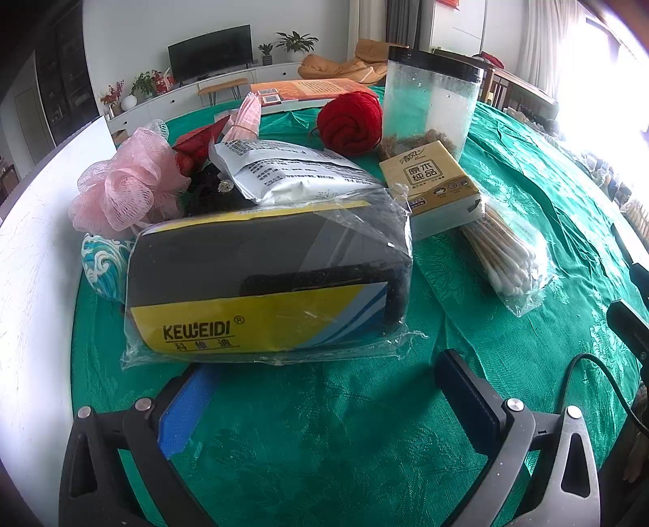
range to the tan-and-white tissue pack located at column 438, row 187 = 13.5 centimeters
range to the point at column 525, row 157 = 28.3 centimeters
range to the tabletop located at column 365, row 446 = 8.9 centimeters
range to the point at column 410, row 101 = 16.1 centimeters
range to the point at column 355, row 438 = 9.1 centimeters
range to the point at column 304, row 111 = 31.9 centimeters
